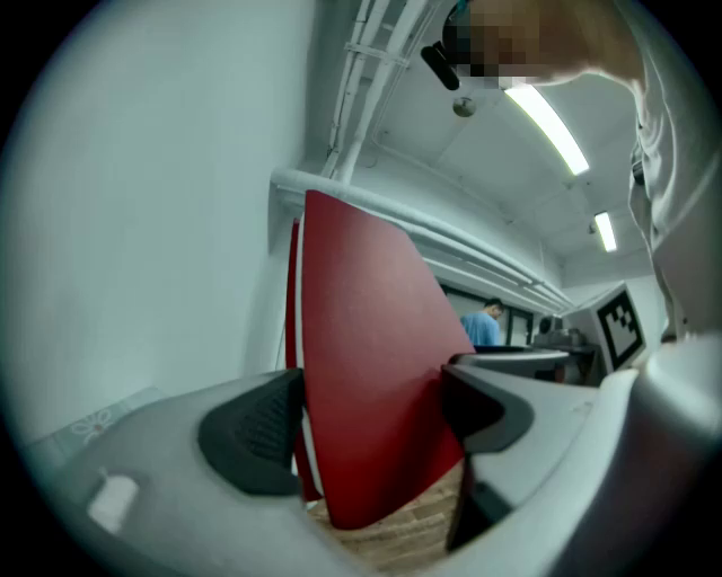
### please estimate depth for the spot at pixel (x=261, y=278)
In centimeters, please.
142.0 centimeters

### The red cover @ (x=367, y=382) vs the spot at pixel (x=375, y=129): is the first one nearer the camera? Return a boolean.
True

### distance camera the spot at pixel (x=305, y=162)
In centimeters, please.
152.2 centimeters

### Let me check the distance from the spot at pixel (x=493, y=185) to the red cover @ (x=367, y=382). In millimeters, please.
3172 millimeters

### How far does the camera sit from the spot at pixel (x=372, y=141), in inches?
64.8 inches

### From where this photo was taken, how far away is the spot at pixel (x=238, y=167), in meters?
0.651 meters

